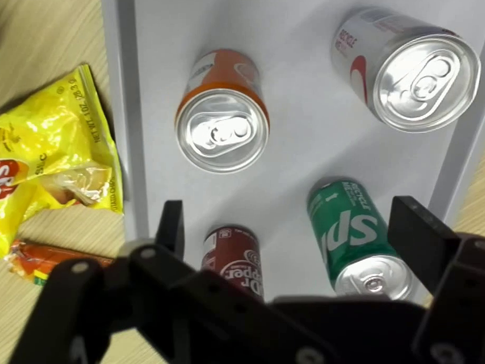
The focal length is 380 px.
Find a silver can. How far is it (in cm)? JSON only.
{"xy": [363, 54], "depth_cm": 23.2}
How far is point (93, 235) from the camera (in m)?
0.399
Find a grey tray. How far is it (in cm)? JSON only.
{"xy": [295, 142], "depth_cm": 33.7}
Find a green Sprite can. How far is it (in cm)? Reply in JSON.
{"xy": [342, 216], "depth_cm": 30.1}
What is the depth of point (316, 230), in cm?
32.7
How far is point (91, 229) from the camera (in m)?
0.395
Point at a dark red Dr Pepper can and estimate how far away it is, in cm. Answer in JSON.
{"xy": [235, 253], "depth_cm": 34.0}
